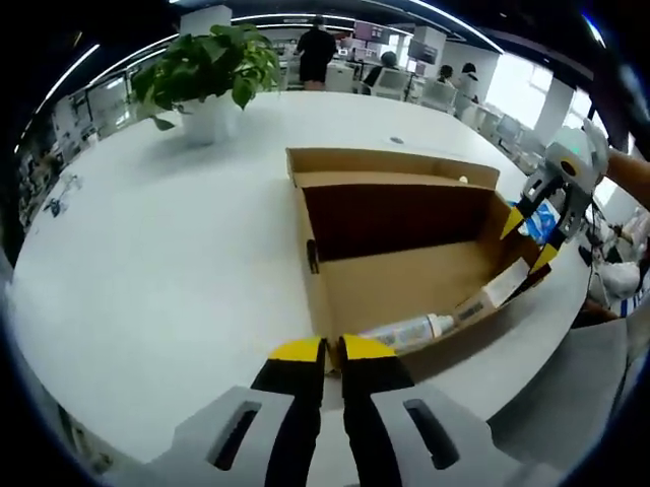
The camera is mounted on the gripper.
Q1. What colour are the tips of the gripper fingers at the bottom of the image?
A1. Yellow

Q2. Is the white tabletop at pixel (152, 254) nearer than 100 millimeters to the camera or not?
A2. no

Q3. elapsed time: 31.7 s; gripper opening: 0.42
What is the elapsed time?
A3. The elapsed time is 31.7 s.

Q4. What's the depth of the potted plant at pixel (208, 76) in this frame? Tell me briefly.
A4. Maybe 266 millimeters.

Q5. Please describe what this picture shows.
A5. The picture shows a wide-angle view of an office in which a gripper faces an open cardboard box holding a few items on a white table, with a second gripper at the right, a potted plant, and people in the background.

